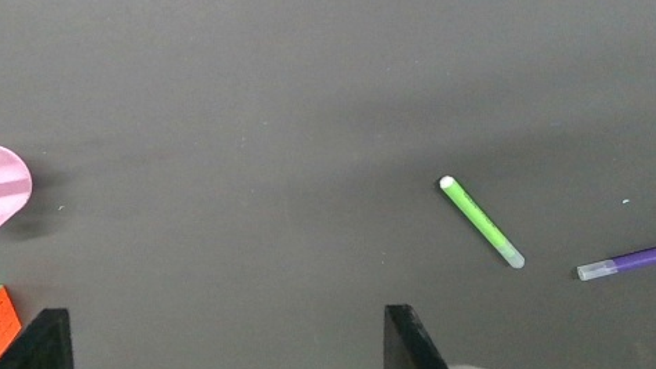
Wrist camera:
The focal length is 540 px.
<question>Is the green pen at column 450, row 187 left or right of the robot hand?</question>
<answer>Right, I think.</answer>
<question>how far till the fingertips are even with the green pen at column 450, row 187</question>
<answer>I'd say 15.1 in.</answer>
